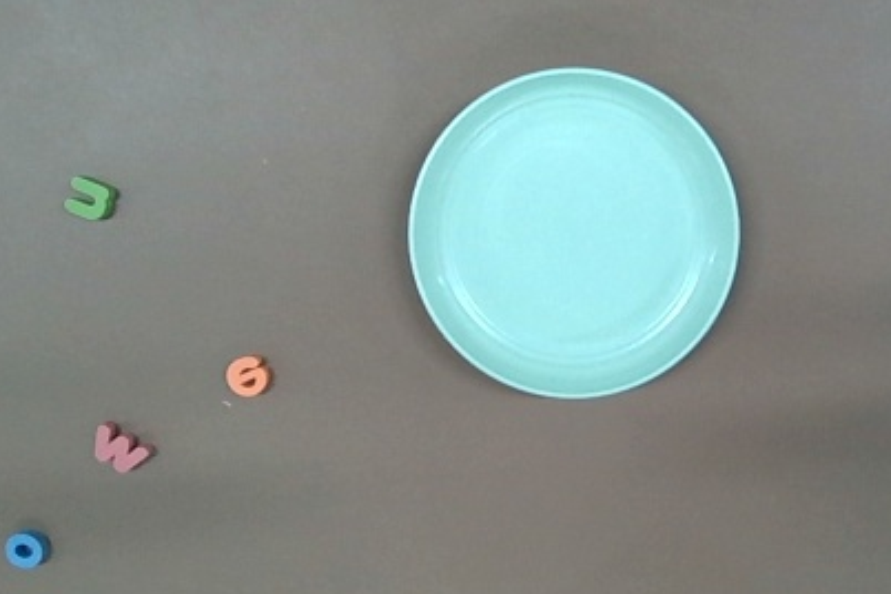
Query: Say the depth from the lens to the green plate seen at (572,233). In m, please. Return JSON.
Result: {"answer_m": 0.535}
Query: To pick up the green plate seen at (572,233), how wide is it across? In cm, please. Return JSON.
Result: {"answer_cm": 20.0}
